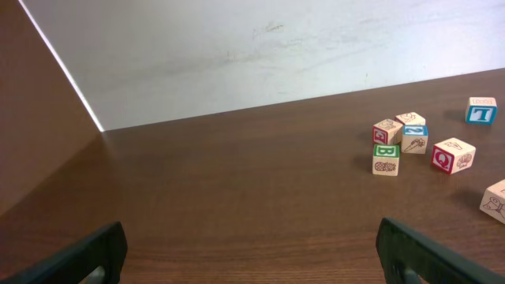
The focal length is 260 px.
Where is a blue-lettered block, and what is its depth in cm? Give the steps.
Position in the image: (483, 106)
Edge pixels: (481, 97), (481, 123)
Apparent size = 123 - 97 = 26 px
True size ≈ 4.0 cm
Depth = focal length × true size / apparent size = 260 × 4.0 / 26 = 40.0 cm
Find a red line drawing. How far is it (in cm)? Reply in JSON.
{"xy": [465, 158], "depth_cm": 31.0}
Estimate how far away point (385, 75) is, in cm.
56.3
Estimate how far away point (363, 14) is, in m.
0.502
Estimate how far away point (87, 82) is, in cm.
63.6
